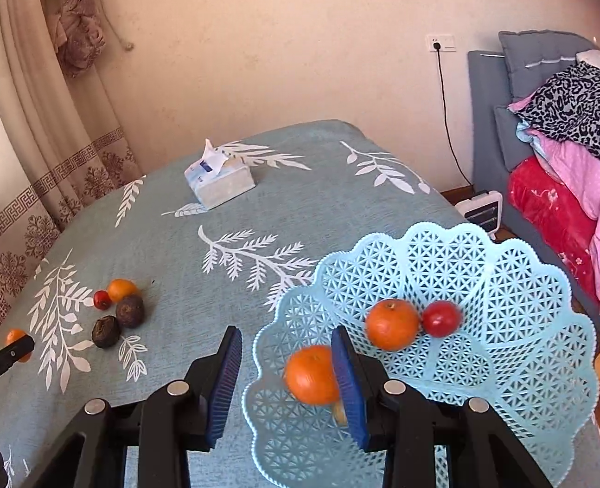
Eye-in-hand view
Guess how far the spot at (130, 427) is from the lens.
About 5.7 centimetres.
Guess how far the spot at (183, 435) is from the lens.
About 5.8 centimetres.
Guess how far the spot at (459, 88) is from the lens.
About 120.5 centimetres.
